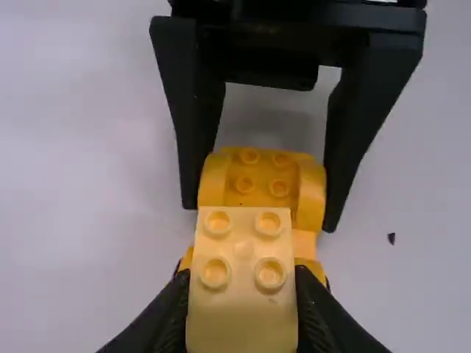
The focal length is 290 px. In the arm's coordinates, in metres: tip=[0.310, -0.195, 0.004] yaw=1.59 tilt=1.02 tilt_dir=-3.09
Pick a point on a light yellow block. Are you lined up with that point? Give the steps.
Light yellow block: at (244, 247)
Going straight down, the gripper lands at: (243, 283)
Gap right in the picture ~ 0.001 m
Gap up in the picture ~ 0.010 m
Picture right, in the arm's axes = (cos(yaw), sin(yaw)) = (cos(1.59), sin(1.59)) = (-0.019, 1.000)
Picture up, in the arm's axes = (-sin(yaw), cos(yaw)) = (-1.000, -0.019)
Move = gap right * picture right + gap up * picture up = 0.001 * (-0.019, 1.000) + 0.010 * (-1.000, -0.019) = (-0.010, 0.001) m
Target = tip + move = (0.310, -0.195) + (-0.010, 0.001) = (0.300, -0.194) m
Length of the move = sqrt((-0.010)**2 + 0.001**2) = 0.010 m
Lined up (within 0.02 m)? 0.010 < 0.02, so yes
